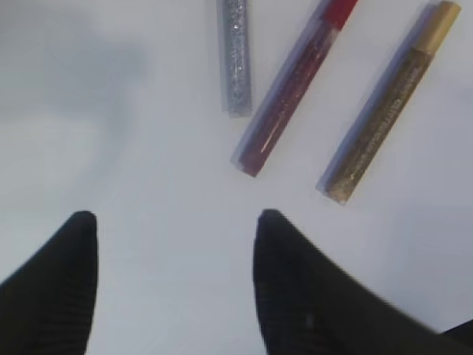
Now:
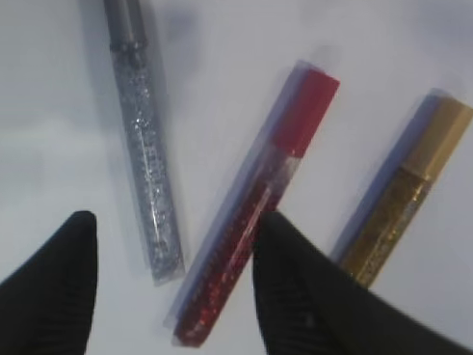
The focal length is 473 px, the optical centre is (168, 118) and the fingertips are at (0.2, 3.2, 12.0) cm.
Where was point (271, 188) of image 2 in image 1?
[319, 50]
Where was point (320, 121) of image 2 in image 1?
[355, 4]
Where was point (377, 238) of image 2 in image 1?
[393, 96]
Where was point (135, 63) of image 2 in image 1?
out of view
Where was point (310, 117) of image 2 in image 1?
out of view
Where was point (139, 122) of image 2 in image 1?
out of view
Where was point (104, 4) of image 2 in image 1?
out of view
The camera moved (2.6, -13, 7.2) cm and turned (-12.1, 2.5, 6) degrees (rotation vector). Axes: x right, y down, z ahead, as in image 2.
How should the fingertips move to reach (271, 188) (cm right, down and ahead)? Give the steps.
Match in image 1: (319, 50)
Lens distortion: small
With the camera's turn undone = (319, 50) rotated by (12.1, -2.5, -6) degrees = (291, -70)
Shift in y = -70 − 188 = -258 px
Pixels from centre = -70 − 118 = -188 px
Depth = (focal length × move down − pixels from centre × move ahead) / shift = (473 × (-13) − (-188) × 7.2) / (-258) = (-6149 − (-1353.6)) / (-258) = -4795.4 / (-258) = 18.6 cm
Right of the camera = (x − centre x) × depth / focal length = (271 − 168) × 18.6 / 473 = 4.1 cm
Down from the camera = (y − centre y) × depth / focal length = (188 − 118) × 18.6 / 473 = 2.8 cm
Offset = (right, down, depth) − fingertips = (4.1, 2.8, 18.6) − (0.2, 3.2, 12.0) = (3.9, -0.4, 6.6) cm
Between the fingers? no
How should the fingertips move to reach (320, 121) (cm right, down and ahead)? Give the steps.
Match in image 1: (355, 4)
Lens distortion: small
With the camera's turn undone = (355, 4) rotated by (12.1, -2.5, -6) degrees = (327, -126)
Shift in y = -126 − 121 = -247 px
Pixels from centre = -126 − 118 = -244 px
Depth = (focal length × move down − pixels from centre × move ahead) / shift = (473 × (-13) − (-244) × 7.2) / (-247) = (-6149 − (-1756.8)) / (-247) = -4392.2 / (-247) = 17.8 cm
Right of the camera = (x − centre x) × depth / focal length = (320 − 168) × 17.8 / 473 = 5.7 cm
Down from the camera = (y − centre y) × depth / focal length = (121 − 118) × 17.8 / 473 = 0.1 cm
Offset = (right, down, depth) − fingertips = (5.7, 0.1, 17.8) − (0.2, 3.2, 12.0) = (5.5, -3.1, 5.8) cm
Between the fingers? no
